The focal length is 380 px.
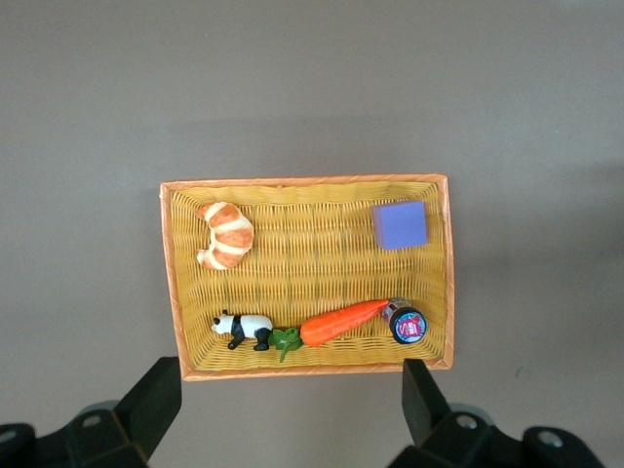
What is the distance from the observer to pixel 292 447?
0.625m

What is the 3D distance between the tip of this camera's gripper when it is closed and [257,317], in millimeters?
418

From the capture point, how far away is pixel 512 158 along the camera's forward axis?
586mm

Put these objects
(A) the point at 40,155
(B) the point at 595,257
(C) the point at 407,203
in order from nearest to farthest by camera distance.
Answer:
(C) the point at 407,203
(A) the point at 40,155
(B) the point at 595,257

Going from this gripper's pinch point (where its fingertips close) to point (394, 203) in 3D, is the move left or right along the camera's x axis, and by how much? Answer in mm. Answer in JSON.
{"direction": "right", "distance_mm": 123}

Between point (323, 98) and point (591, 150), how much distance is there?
42.9 centimetres

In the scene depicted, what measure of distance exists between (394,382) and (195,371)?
0.315m

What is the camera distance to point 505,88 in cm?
57.3

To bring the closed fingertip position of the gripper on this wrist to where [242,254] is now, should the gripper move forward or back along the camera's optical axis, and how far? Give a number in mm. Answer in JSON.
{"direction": "forward", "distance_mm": 379}

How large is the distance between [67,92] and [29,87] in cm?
5.4

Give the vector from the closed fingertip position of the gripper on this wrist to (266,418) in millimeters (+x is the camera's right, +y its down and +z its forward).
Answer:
(-69, 235, 454)

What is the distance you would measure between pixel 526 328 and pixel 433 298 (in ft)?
0.616

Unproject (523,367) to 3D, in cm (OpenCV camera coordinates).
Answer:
(34.6, 21.5, 62.4)

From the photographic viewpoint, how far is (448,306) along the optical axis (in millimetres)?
534

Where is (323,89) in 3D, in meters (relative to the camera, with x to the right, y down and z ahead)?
(0.012, -0.223, 0.564)

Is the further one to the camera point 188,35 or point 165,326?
point 165,326

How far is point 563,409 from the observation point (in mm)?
635

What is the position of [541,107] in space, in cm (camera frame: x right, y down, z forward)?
(35.0, -20.2, 57.8)

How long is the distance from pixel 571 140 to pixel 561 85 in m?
0.087

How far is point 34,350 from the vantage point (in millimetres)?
591

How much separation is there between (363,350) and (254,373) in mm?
165

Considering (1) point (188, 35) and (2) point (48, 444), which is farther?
(1) point (188, 35)

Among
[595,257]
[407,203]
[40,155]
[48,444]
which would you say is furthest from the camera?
[595,257]

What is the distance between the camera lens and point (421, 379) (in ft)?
0.429

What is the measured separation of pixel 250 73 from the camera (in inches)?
21.97

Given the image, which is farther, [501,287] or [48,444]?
[501,287]

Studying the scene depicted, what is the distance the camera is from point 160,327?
59.5cm
